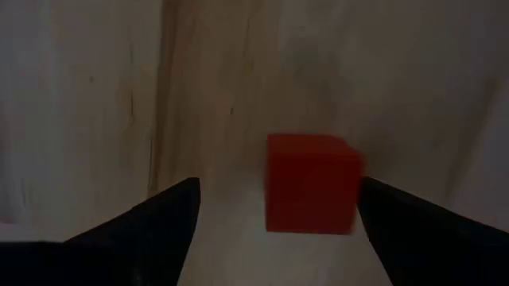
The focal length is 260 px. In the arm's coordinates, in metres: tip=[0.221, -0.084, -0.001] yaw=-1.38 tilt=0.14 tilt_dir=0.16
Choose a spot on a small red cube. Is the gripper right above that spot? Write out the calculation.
Small red cube: pixel (310, 183)
Where the gripper would land: (280, 190)
Error right in the picture ≈ 0.008 m
Error up in the picture ≈ 0.013 m
Picture right, in the arm's axes = (cos(yaw), sin(yaw)) = (cos(-1.38), sin(-1.38)) = (0.190, -0.982)
Picture up, in the arm's axes = (-sin(yaw), cos(yaw)) = (0.982, 0.190)
Move = error right × picture right + error up × picture up = 0.008 × (0.190, -0.982) + 0.013 × (0.982, 0.190) = (0.014, -0.005) m
Goal = tip + move = (0.221, -0.084) + (0.014, -0.005) = (0.235, -0.089) m
Length of the move = √(0.014² + (-0.005)²) = 0.015 m
Lined up (within 0.02 m)? 0.015 < 0.02, so yes
